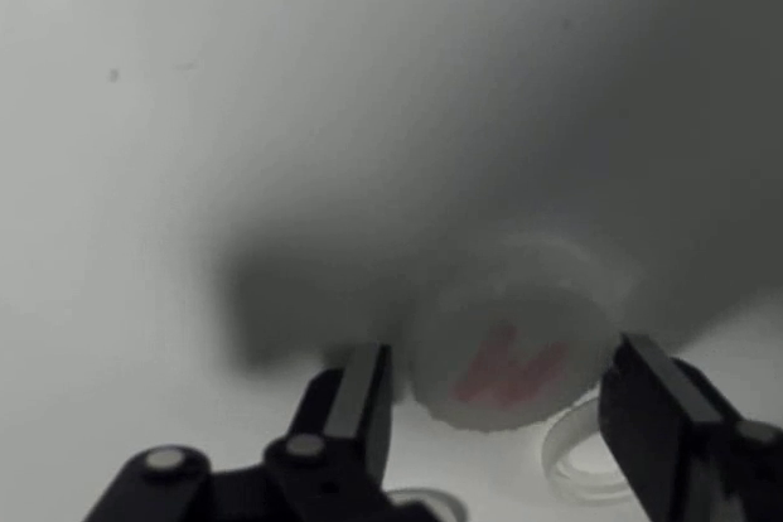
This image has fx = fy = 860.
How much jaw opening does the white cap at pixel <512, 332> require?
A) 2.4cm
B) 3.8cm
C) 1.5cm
B)
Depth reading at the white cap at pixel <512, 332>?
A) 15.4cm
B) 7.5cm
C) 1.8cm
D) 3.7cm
A)
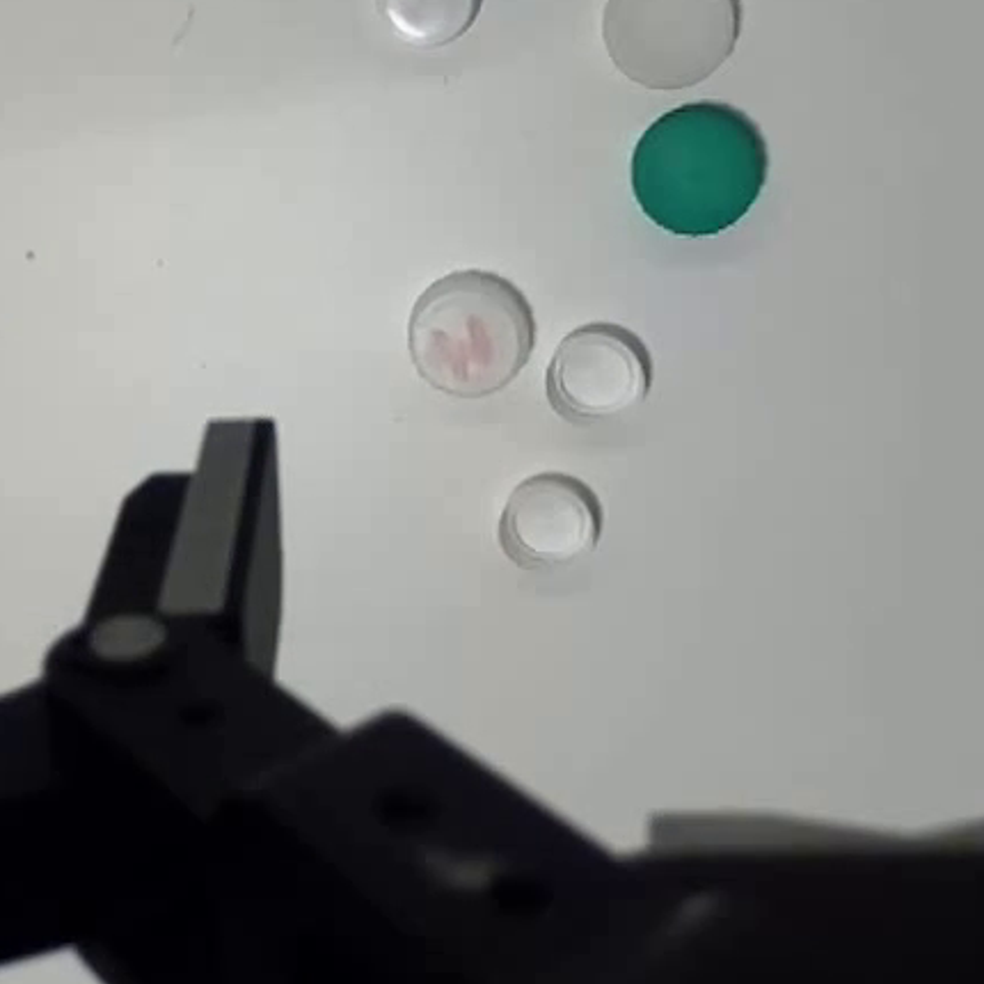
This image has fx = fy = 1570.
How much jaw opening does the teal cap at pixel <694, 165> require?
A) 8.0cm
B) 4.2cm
B)
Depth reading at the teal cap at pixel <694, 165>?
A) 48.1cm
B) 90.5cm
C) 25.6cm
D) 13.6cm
A)
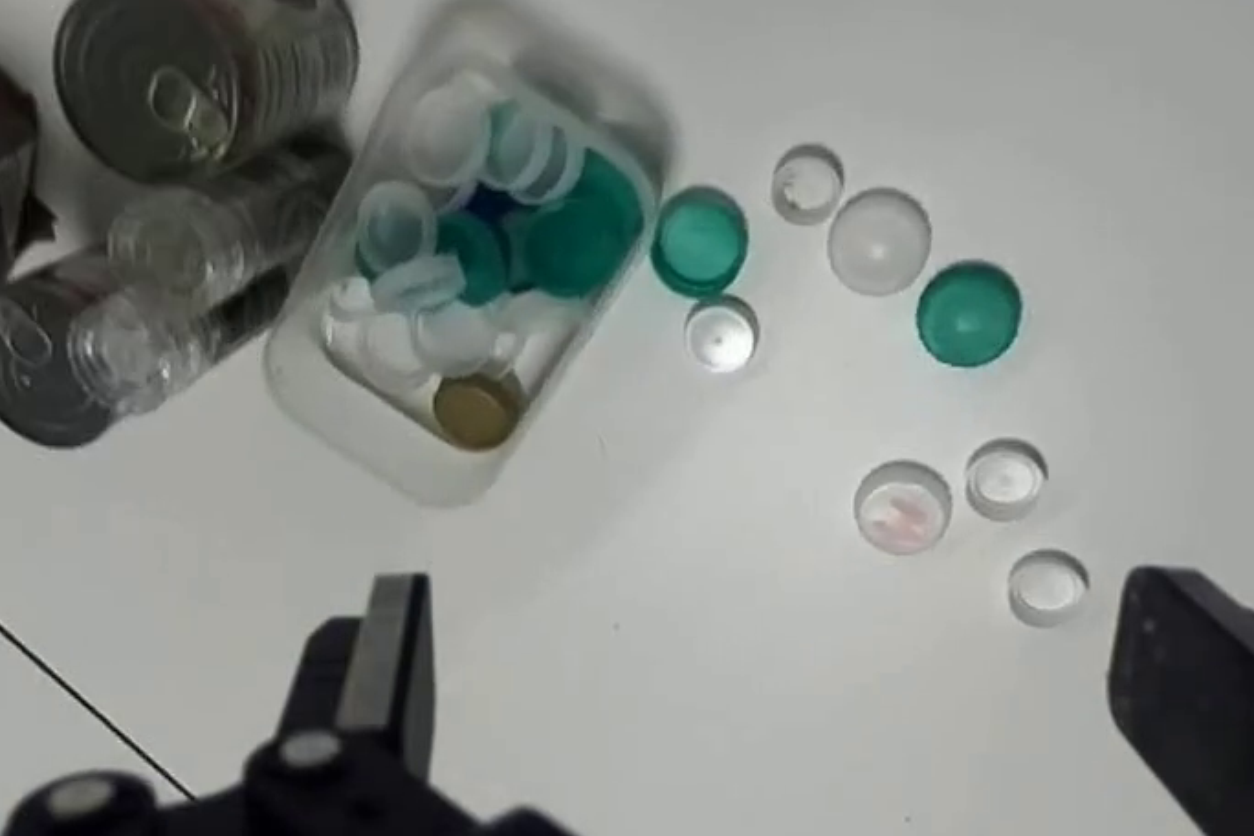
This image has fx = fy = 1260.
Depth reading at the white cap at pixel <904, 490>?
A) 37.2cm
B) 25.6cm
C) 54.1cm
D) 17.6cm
C)
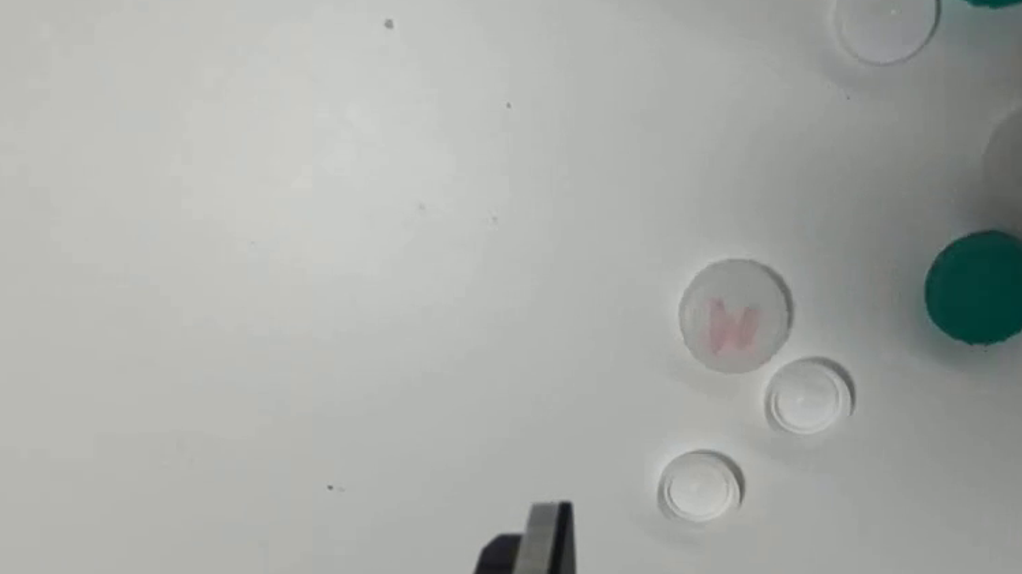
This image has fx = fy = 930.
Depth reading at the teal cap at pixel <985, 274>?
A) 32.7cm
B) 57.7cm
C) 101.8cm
A)
